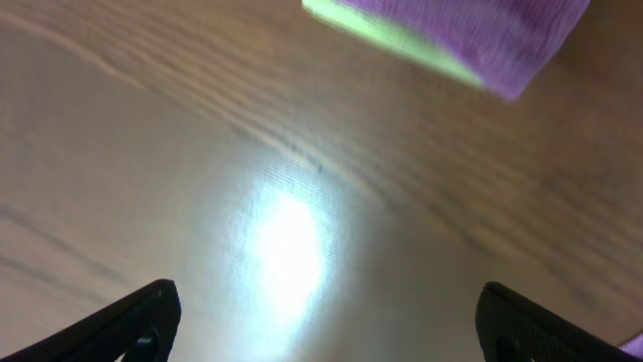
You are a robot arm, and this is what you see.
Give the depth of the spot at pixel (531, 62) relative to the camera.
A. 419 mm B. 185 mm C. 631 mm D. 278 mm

B

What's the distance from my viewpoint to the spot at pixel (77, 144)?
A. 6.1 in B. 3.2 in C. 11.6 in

C

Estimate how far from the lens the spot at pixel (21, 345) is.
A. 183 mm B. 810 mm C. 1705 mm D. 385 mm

D

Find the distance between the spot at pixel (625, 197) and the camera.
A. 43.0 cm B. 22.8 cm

B

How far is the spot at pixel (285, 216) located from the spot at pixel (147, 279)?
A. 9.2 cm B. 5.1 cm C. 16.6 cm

C

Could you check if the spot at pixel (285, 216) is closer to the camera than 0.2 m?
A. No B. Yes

A

